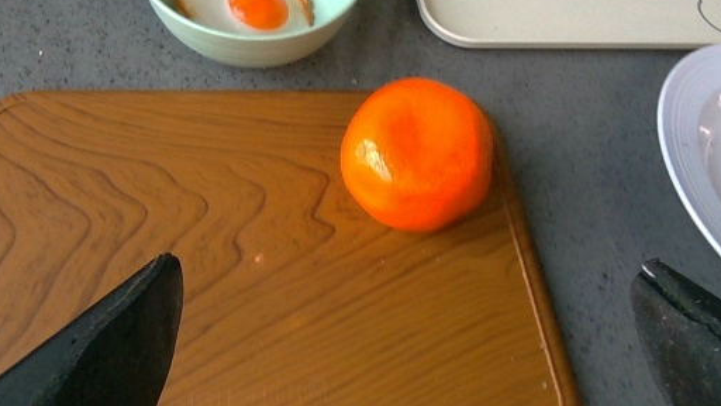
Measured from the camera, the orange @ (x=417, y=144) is 25 centimetres away.
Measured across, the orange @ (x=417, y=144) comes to 7 centimetres.
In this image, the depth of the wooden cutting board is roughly 25 centimetres.
